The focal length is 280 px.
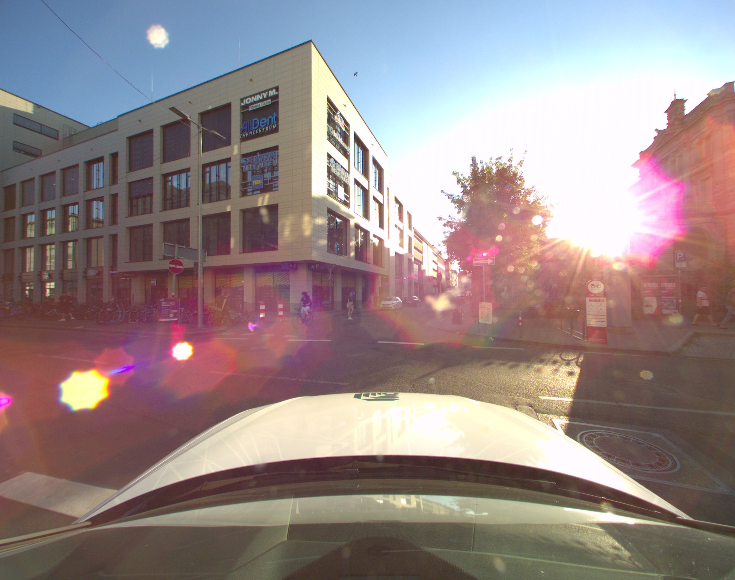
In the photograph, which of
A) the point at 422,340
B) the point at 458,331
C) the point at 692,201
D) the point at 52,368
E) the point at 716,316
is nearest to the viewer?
the point at 52,368

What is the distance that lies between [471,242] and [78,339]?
18629 millimetres

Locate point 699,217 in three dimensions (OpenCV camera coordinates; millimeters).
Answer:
(28085, -6029, 23665)

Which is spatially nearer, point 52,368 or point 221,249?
point 52,368

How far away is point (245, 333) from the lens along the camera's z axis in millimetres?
10972

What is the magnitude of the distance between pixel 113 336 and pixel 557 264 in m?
66.9

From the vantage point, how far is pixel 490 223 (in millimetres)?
16208

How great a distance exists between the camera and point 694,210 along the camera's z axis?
23897mm

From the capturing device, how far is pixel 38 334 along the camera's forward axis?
11.8 meters

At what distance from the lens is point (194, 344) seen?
8794 millimetres

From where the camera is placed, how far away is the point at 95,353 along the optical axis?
7458 millimetres

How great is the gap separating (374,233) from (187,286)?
754 inches

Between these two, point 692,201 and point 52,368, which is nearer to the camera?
point 52,368

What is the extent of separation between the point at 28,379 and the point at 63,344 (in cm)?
522

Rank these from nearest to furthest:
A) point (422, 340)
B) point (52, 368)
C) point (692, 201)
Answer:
point (52, 368), point (422, 340), point (692, 201)

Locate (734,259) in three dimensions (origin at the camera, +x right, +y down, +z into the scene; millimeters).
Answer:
(29639, -2345, 22537)

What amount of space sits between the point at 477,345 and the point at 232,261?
19528 millimetres

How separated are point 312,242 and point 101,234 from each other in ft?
92.2

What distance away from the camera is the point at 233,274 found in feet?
77.5

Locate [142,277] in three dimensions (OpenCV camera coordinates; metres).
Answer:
(-23.34, -1.06, 27.92)

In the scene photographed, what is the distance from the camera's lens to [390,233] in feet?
133

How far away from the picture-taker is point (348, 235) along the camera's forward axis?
24837mm

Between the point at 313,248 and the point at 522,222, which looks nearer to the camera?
the point at 522,222
